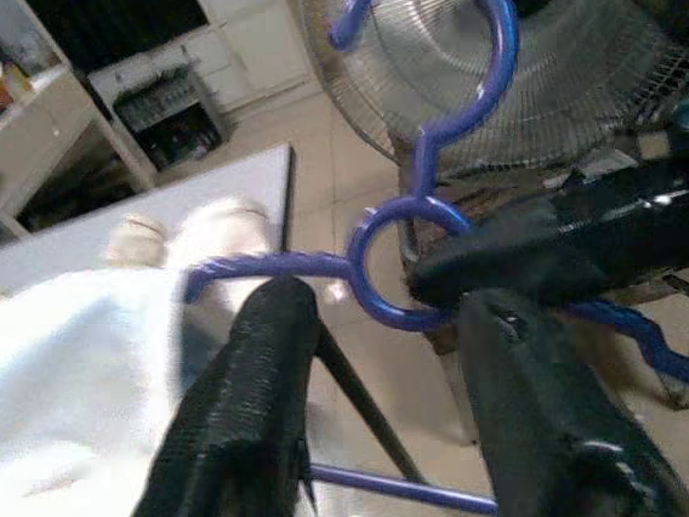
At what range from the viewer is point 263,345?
0.234 ft

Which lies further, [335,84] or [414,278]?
[335,84]

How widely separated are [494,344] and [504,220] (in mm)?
58

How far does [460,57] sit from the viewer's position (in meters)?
0.588

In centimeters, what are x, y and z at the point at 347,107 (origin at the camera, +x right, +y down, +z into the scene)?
(0.3, -19.0, 62.8)

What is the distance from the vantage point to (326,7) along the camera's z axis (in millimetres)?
579

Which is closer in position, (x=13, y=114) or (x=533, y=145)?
(x=533, y=145)

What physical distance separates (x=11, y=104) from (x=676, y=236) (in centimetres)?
133.8

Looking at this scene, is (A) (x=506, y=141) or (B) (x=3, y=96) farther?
(B) (x=3, y=96)

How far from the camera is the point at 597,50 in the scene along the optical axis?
552 millimetres

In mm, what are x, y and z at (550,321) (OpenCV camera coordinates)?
(32, 10, 78)

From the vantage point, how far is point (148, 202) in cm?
52.3

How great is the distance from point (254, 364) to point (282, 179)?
401mm

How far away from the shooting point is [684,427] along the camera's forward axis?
2.728 ft

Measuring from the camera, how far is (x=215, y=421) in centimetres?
6.0

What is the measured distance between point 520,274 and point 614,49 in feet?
1.788

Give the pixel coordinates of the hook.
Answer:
(501, 47)

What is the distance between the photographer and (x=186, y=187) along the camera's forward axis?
51.4 centimetres
